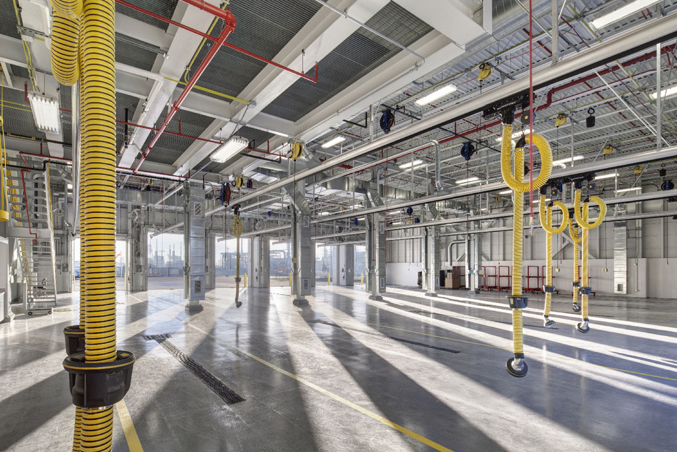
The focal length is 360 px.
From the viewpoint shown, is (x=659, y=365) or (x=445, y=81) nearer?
(x=659, y=365)

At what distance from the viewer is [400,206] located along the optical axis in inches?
656

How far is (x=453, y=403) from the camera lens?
5938 millimetres

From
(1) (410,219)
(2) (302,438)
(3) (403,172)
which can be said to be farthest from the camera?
(1) (410,219)

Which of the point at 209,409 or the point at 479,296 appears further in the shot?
the point at 479,296

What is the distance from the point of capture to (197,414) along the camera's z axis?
5.52m

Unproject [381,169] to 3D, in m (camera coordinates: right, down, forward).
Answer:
(2.32, -3.05, 19.81)

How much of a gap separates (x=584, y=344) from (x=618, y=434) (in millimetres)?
5999

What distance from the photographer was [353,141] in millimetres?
16734

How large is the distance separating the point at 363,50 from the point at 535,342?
9087 millimetres

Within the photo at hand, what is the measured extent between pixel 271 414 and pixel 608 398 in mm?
5660

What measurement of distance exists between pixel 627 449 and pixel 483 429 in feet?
5.49

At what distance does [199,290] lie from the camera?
1755 cm

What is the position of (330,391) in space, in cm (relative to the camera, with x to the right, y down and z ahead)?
(-14, 294, 649)

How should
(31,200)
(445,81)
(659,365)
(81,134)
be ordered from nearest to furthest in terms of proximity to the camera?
1. (81,134)
2. (659,365)
3. (445,81)
4. (31,200)

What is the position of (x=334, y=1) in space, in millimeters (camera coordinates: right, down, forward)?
(-63, -3889, 6332)

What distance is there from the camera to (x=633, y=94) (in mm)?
12750

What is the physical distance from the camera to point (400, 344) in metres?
10.2

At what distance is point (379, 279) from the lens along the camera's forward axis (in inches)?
894

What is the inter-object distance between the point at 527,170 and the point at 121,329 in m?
13.0

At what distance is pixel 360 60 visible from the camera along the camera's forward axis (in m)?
8.33

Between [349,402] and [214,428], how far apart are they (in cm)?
212

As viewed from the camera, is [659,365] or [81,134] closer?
[81,134]
